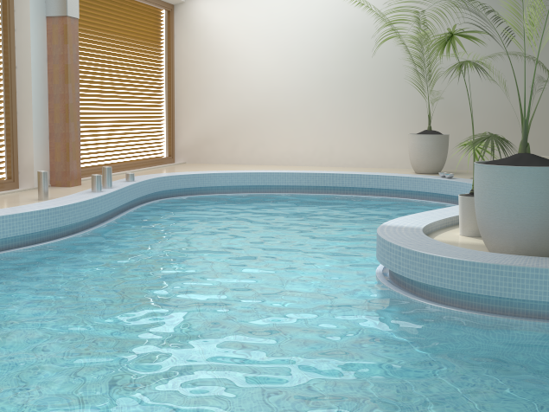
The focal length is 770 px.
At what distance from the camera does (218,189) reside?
11677 millimetres

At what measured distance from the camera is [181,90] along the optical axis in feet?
48.0

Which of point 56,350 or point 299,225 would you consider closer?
point 56,350

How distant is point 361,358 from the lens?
3931 mm

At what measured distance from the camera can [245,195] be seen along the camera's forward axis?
11.6 meters

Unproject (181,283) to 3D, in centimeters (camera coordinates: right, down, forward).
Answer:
(-68, 56, 558)

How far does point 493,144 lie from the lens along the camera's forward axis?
5862 millimetres

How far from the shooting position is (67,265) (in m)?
6.19

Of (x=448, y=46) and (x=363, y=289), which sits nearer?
(x=363, y=289)

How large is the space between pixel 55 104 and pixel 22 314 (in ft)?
18.7

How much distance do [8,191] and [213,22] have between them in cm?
652

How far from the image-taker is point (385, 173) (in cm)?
1162

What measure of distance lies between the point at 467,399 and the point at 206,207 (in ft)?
22.8

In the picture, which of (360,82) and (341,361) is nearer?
(341,361)

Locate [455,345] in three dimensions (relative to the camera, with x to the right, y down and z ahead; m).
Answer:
(0.97, 0.75, 4.18)

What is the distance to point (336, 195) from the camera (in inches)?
460

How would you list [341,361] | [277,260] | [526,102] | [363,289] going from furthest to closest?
[526,102], [277,260], [363,289], [341,361]

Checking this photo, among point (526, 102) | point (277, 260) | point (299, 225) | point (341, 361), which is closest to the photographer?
point (341, 361)

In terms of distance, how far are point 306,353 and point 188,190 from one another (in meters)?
7.60

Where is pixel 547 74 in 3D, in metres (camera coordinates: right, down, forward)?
(4.58, -2.20, 13.00)

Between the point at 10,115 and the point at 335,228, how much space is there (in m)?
4.35

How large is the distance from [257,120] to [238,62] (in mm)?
1140

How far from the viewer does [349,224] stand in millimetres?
8629
